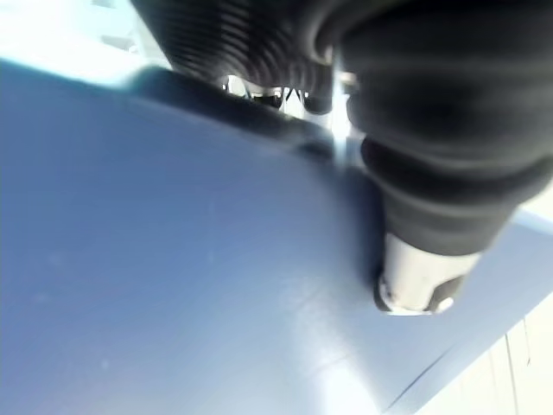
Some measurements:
Q: Say which is nearer to the lens: the surface at <171, 380> or the surface at <13, 25>.
A: The surface at <13, 25>
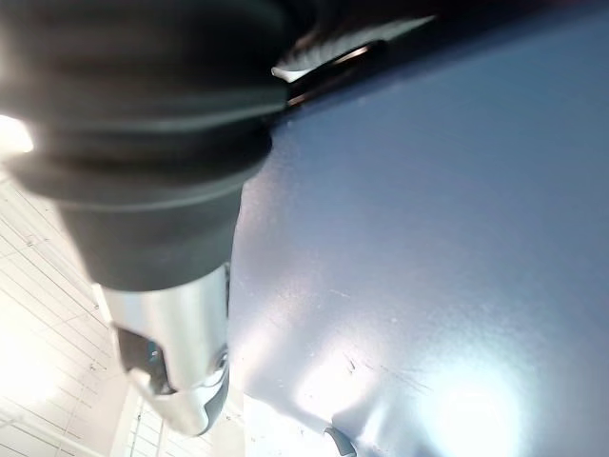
Q: Say which is nearer to the lens: the surface at <142, 239> or the surface at <348, 275>.
A: The surface at <142, 239>
